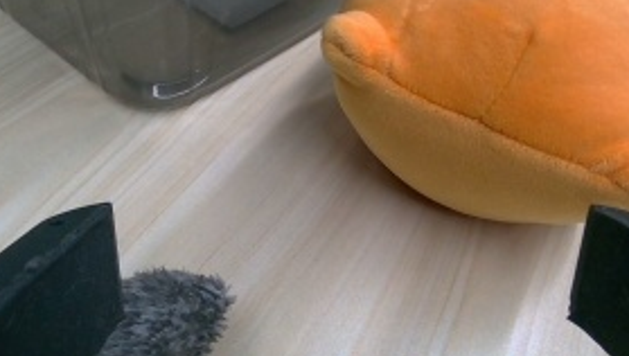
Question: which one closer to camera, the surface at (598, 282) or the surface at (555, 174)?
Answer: The surface at (598, 282).

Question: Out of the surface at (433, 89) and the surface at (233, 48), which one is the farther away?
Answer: The surface at (233, 48).

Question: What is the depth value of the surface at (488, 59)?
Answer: 13.6 cm.

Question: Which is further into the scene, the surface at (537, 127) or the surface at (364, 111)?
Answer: The surface at (364, 111).

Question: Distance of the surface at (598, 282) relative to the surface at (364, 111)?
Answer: 9.4 cm.

